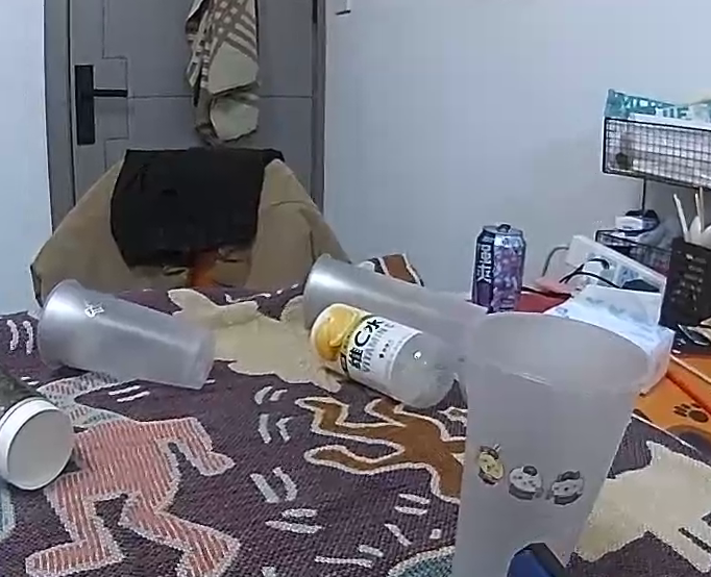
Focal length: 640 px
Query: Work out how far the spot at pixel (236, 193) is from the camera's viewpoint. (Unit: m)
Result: Approx. 1.175 m.
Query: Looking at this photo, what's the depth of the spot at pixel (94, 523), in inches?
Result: Approx. 13.9 in.
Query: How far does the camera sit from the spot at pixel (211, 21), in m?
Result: Approx. 1.719 m.
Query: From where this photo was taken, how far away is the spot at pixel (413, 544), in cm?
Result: Approx. 36.4 cm.
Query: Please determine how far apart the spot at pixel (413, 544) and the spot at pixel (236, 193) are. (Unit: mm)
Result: Approx. 913 mm.
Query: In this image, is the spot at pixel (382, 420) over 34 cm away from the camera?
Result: Yes.
